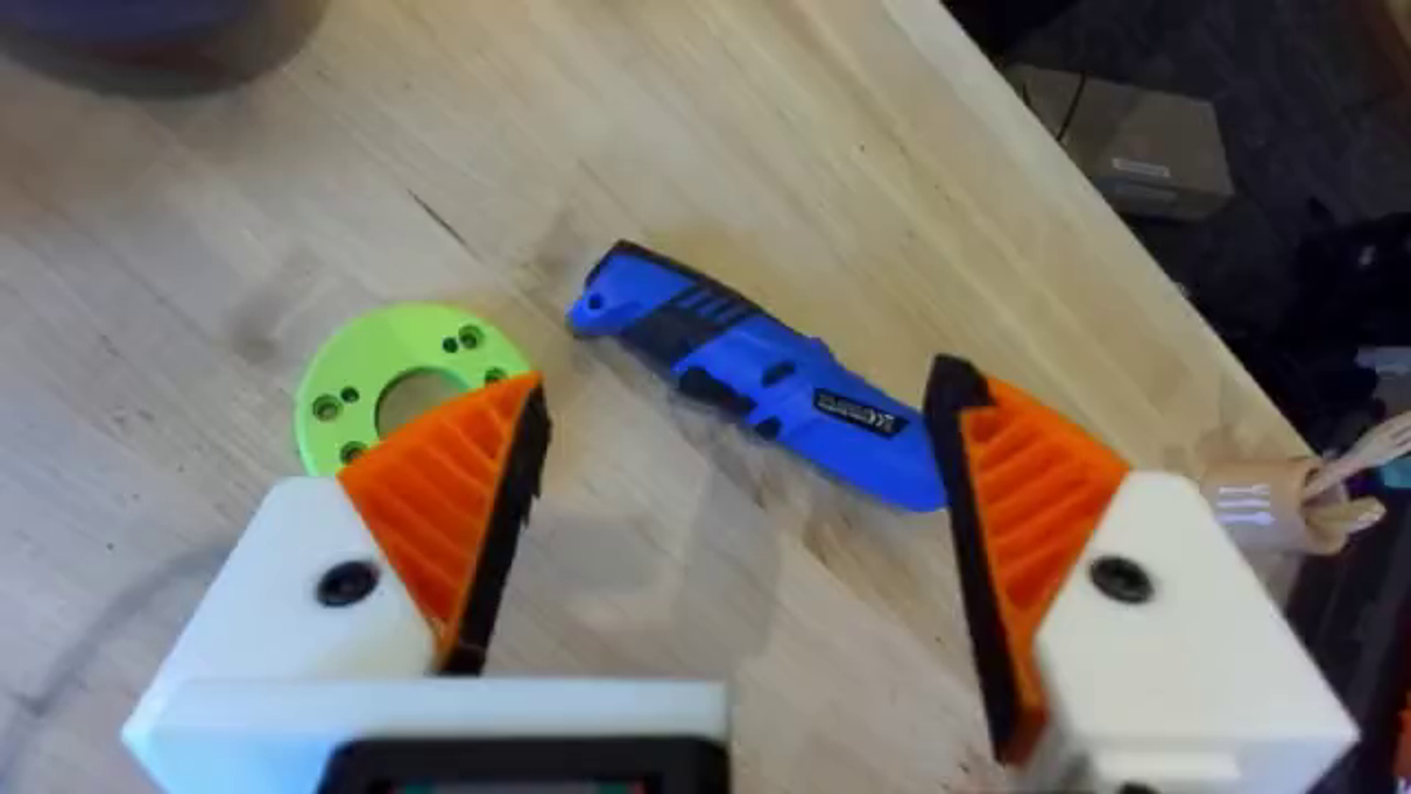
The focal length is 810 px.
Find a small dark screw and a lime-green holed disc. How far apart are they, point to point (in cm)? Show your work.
Small dark screw: pixel (349, 581), depth ≈ 11.8 cm
Lime-green holed disc: pixel (419, 338), depth ≈ 30.5 cm
Offset in the image plane ≈ 7.5 cm
Depth offset = 30.5 − 11.8 = 18.7 cm
Total distance = √(offset in the image plane² + depth offset²) = √(7.5² + 18.7²) = 20.1 cm
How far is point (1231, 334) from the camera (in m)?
1.888
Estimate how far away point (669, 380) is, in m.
0.369
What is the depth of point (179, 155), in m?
0.299
